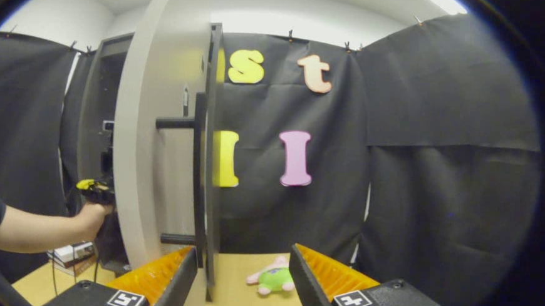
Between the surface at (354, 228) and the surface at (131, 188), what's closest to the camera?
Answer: surface at (131, 188)
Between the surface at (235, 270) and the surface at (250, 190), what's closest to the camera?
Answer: surface at (235, 270)
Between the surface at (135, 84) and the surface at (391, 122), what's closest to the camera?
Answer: surface at (135, 84)
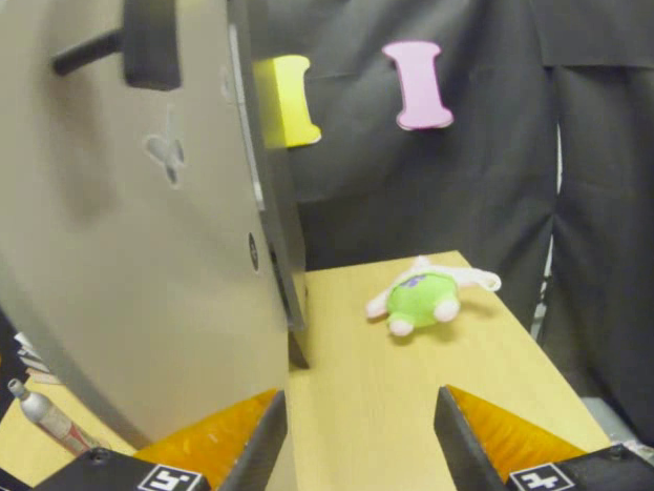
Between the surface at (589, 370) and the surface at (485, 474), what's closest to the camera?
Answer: surface at (485, 474)
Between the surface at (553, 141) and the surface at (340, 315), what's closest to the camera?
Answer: surface at (340, 315)
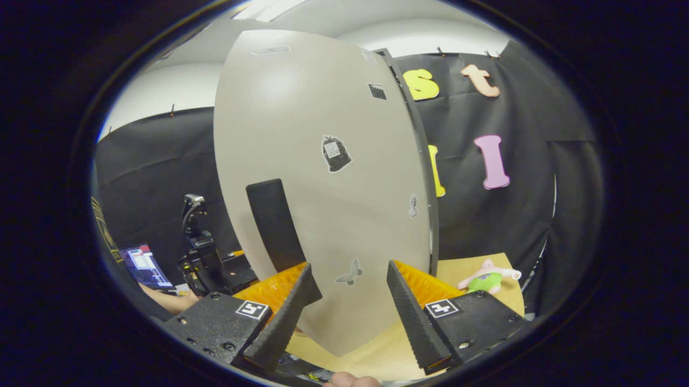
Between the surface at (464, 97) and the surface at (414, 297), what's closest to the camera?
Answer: surface at (414, 297)
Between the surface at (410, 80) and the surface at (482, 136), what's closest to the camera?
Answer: surface at (482, 136)
